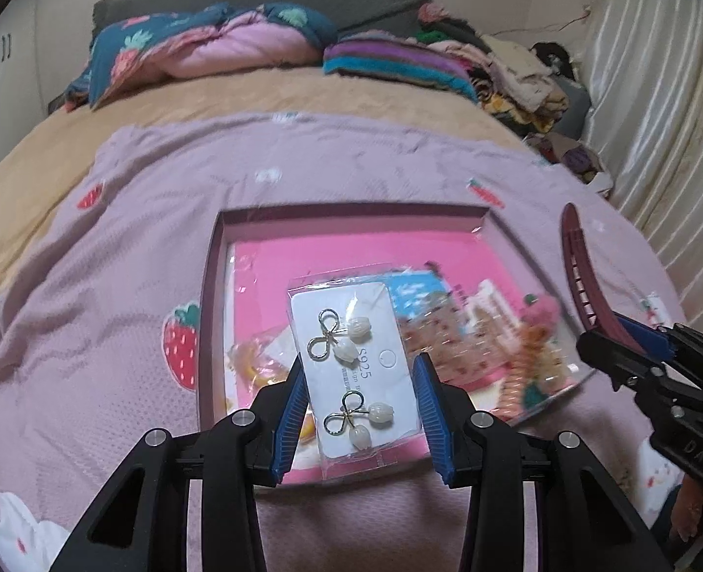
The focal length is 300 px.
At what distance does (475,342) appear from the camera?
196 millimetres

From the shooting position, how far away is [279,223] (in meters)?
0.280

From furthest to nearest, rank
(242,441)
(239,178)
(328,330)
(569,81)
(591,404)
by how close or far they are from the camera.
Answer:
1. (569,81)
2. (239,178)
3. (591,404)
4. (328,330)
5. (242,441)

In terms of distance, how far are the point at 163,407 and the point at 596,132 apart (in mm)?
2167

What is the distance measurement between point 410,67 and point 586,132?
1319 mm

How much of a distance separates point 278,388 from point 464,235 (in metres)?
0.307

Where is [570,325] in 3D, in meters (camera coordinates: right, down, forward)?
(0.207, 0.037, 0.230)

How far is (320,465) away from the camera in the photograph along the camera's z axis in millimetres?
161

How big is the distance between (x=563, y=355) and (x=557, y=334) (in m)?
0.041

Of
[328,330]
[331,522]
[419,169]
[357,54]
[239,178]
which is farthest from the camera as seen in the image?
[357,54]

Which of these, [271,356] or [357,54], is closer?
[271,356]

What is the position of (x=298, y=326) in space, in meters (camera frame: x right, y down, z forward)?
(-0.020, 0.015, 0.111)

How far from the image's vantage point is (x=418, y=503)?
0.151 metres

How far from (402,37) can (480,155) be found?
5.164ft

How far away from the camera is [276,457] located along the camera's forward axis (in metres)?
0.067

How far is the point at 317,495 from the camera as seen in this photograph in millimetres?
148

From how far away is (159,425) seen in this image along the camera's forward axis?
158mm

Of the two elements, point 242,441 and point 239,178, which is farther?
point 239,178

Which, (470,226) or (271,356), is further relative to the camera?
(470,226)

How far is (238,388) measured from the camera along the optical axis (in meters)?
0.188

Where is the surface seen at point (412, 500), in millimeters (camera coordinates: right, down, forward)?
(37, 134, 152)

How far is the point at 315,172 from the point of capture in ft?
1.203

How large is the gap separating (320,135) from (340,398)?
452 mm
